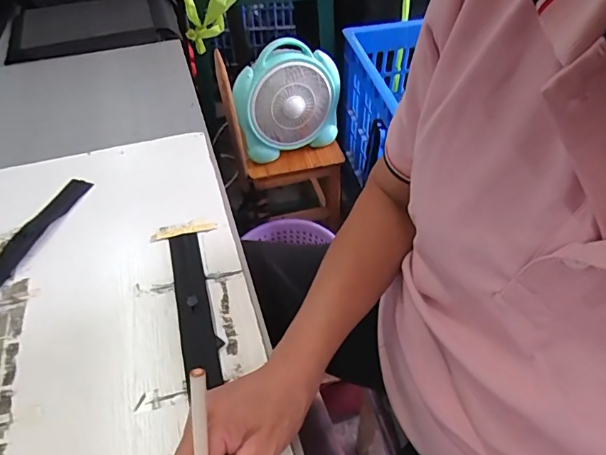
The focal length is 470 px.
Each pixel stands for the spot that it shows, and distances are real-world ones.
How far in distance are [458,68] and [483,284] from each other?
127 mm

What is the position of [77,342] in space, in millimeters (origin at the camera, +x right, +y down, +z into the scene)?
(-208, 106, 430)

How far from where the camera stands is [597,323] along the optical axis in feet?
0.73

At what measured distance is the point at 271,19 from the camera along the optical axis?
1.76m

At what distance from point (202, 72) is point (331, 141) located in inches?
21.26

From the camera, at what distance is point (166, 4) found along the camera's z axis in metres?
0.91

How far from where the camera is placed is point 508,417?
0.29 meters

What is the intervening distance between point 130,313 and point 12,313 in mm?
111

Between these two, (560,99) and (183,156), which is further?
(183,156)

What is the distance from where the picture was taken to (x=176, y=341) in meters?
0.42

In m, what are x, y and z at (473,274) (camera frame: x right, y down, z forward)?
(0.103, 0.028, 0.281)

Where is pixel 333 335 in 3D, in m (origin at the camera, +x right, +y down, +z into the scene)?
(0.025, 0.089, 0.383)

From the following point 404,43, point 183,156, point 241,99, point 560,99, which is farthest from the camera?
point 404,43

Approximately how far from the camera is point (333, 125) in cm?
106.7

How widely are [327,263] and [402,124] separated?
0.456 feet

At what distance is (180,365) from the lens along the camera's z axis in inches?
16.09

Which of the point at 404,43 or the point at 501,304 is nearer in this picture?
the point at 501,304

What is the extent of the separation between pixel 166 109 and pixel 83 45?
31.9 cm

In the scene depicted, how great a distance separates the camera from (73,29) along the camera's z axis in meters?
0.90

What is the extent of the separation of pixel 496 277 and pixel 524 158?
6.9cm

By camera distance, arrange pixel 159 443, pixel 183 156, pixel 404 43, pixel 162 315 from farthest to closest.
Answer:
pixel 404 43
pixel 183 156
pixel 162 315
pixel 159 443

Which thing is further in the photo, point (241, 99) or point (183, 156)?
point (241, 99)

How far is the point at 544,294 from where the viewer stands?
0.24 meters
